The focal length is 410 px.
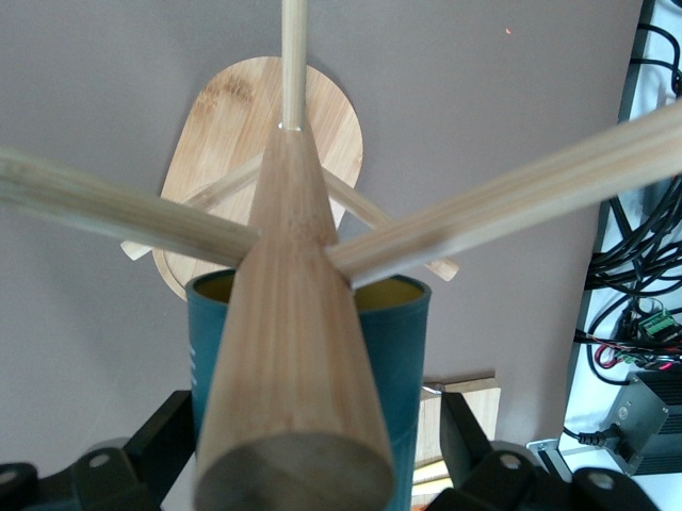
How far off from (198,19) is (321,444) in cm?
29.1

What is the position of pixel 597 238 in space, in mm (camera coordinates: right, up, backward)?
(238, 20, -386)

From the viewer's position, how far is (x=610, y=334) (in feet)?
1.499

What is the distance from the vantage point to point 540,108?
1.057 ft

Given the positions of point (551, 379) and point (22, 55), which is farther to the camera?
point (551, 379)

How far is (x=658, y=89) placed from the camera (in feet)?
1.090

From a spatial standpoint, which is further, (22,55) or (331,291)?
(22,55)

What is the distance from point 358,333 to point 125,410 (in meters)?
0.424

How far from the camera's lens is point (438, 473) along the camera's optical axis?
489mm

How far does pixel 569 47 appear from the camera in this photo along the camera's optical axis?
304mm

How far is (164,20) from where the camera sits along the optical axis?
0.267 m

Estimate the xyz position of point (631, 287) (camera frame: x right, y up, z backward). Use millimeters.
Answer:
(296, -29, -422)

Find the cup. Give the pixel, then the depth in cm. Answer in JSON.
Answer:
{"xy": [410, 363], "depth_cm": 11.6}

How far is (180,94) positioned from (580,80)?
0.299 meters

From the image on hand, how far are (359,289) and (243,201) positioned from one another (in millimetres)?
192

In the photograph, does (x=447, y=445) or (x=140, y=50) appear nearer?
(x=447, y=445)

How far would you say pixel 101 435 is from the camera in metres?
0.430

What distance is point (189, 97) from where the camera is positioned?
0.289 meters
